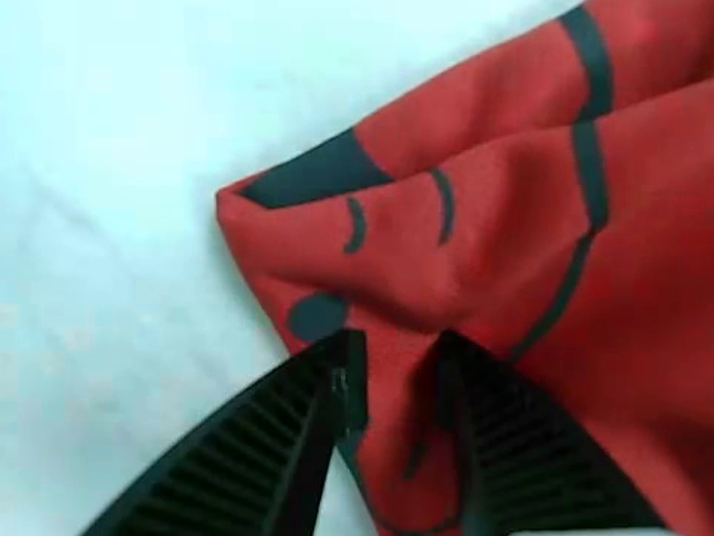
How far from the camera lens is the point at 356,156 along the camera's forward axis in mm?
112

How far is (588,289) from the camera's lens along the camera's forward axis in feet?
0.37

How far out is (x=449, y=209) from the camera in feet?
0.36

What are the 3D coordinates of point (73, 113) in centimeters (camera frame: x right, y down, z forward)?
(-4.8, -2.6, 11.6)

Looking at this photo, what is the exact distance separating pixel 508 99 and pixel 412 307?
0.126 ft

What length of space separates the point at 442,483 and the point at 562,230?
0.172ft

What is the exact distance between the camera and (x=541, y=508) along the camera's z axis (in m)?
0.08

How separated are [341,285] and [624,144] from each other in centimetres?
5.2

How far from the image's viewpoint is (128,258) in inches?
4.80

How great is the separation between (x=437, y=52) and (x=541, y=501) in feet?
0.23

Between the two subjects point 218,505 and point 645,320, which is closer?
point 218,505

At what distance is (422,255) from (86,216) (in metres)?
0.06

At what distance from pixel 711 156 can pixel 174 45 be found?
0.09m

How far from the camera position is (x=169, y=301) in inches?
4.88

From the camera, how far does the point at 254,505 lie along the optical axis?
0.09 meters

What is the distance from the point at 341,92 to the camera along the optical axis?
0.373 feet

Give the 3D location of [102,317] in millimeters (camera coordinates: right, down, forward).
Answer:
(-46, 9, 125)

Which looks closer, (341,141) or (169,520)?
(169,520)

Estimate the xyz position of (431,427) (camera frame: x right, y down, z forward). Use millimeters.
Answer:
(14, 30, 127)

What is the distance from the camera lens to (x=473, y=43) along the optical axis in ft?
0.36

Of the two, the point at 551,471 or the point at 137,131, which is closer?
the point at 551,471
